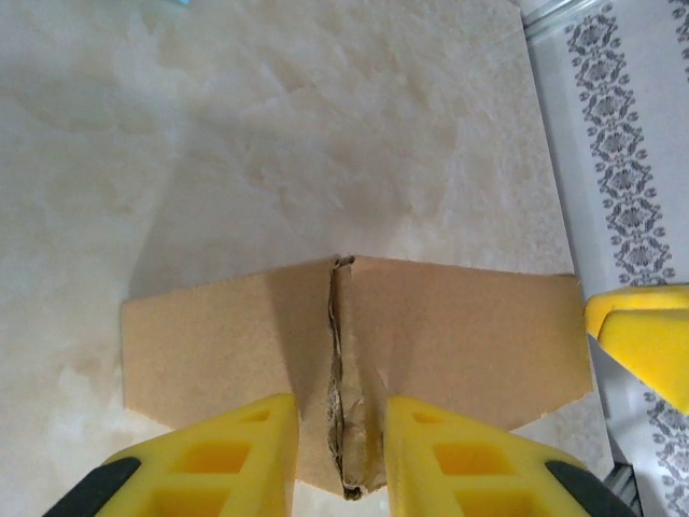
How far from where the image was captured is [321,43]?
334 mm

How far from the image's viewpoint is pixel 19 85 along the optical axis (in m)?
0.190

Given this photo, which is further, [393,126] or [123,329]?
[393,126]

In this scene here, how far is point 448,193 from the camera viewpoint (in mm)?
423

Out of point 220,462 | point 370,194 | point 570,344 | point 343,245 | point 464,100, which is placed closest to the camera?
point 220,462

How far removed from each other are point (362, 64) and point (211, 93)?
0.160 meters

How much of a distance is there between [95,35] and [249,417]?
22.8 cm

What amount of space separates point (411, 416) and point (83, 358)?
0.552 feet

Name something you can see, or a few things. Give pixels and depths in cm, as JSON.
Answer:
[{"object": "paper box", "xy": [462, 333], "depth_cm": 12.3}]

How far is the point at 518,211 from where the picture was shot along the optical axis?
52.9 cm

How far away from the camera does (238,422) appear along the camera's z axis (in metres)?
0.076

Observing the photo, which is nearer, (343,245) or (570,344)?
(570,344)

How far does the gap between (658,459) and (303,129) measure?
0.699 meters

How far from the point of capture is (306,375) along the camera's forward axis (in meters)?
0.100

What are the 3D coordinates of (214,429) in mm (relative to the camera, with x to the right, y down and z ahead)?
(-21, 29, 74)

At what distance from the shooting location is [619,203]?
645 mm

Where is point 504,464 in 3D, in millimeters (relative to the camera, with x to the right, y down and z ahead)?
(26, 32, 66)

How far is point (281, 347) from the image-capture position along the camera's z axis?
0.107 metres
